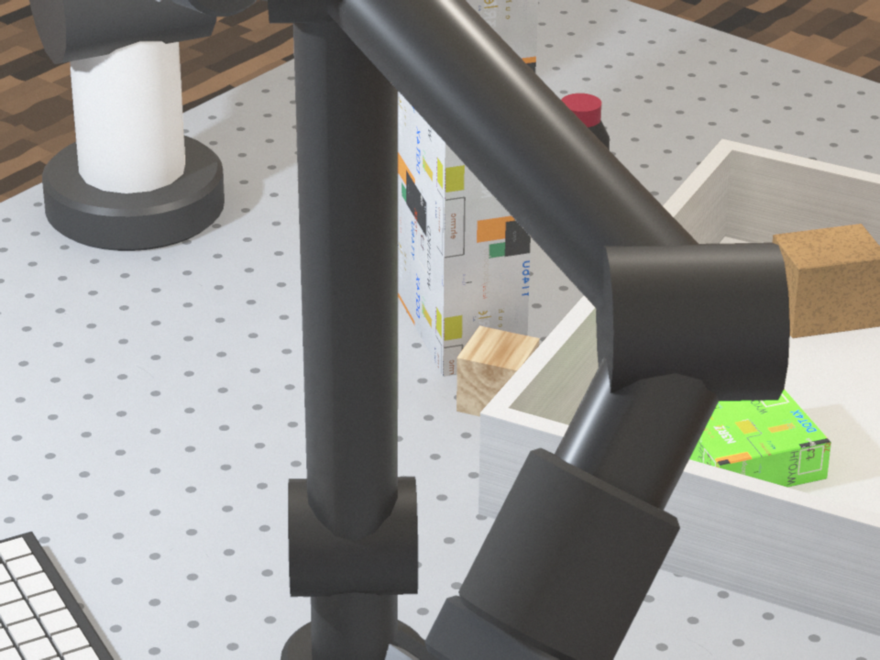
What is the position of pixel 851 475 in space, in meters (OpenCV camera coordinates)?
(0.258, 0.091, 1.509)

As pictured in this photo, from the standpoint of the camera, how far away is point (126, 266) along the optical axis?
1.728 metres

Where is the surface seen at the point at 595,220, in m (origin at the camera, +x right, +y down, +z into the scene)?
(0.061, -0.043, 0.940)

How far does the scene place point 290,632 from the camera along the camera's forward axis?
4.522 ft

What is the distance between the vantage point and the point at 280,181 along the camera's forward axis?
6.028 ft

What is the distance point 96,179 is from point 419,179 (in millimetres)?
287

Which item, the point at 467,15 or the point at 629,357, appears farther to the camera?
the point at 467,15

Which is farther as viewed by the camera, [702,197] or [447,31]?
[702,197]

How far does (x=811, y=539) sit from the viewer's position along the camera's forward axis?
136.9cm

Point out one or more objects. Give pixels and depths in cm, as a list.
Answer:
- box (831, 280): 162.7 cm

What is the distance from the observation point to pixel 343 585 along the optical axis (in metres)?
1.248

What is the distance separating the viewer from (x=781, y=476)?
1.490 meters

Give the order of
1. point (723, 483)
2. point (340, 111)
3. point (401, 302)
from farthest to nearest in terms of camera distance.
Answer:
point (401, 302)
point (723, 483)
point (340, 111)

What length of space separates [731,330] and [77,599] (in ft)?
2.009

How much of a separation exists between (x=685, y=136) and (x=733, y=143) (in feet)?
0.571

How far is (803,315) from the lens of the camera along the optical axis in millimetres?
1637

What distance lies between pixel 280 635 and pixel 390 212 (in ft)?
1.141

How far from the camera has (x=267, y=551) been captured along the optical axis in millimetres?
1443
